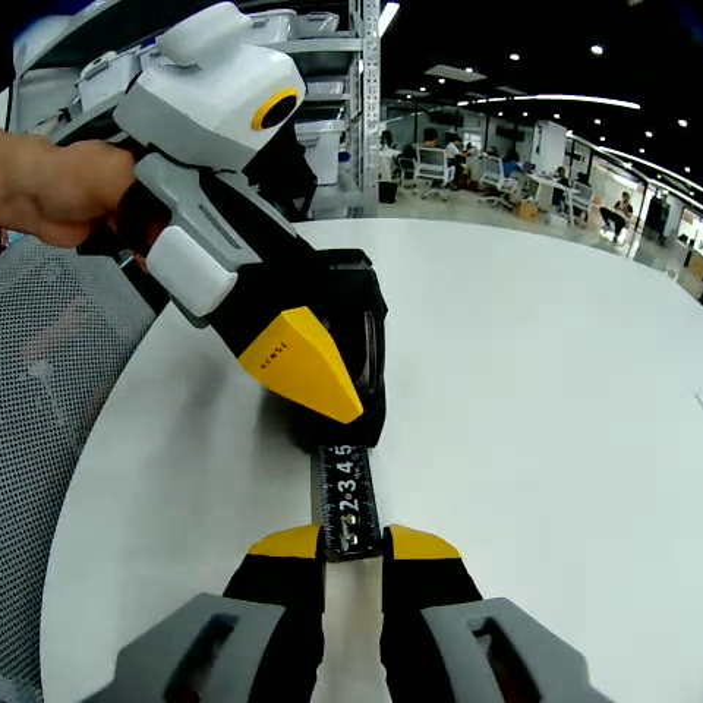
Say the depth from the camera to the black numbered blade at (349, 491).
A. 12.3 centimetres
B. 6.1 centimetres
A
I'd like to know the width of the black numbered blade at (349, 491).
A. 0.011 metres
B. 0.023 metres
B
